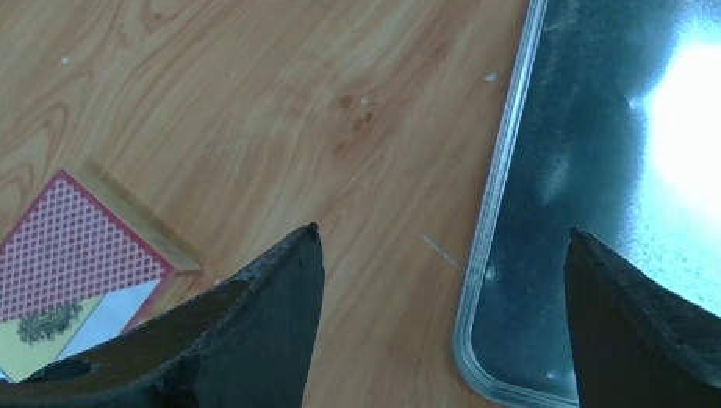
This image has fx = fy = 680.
the depth at the card box at (x=47, y=275)? Answer in millimetres.
~274 mm
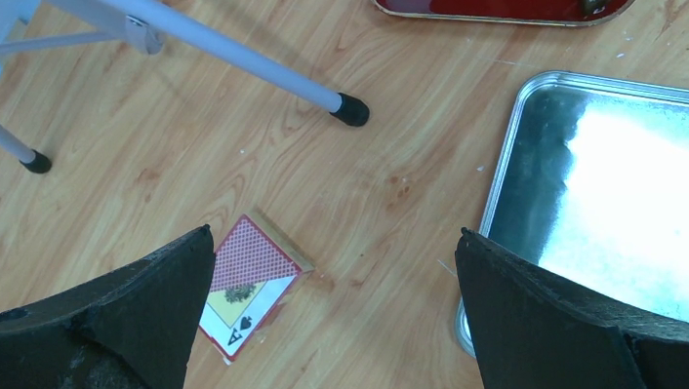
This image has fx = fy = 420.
the depth at the playing-card pack at (x=249, y=281)? Answer in millimetres.
~309 mm
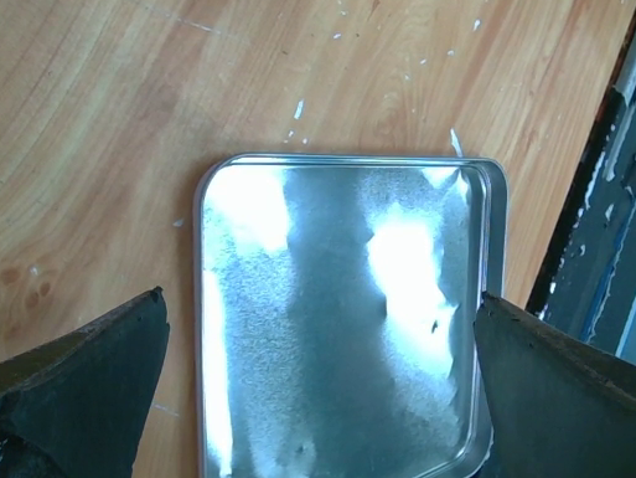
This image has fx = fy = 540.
the depth at the point at (x=503, y=347)? Answer in millimetres.
~124 mm
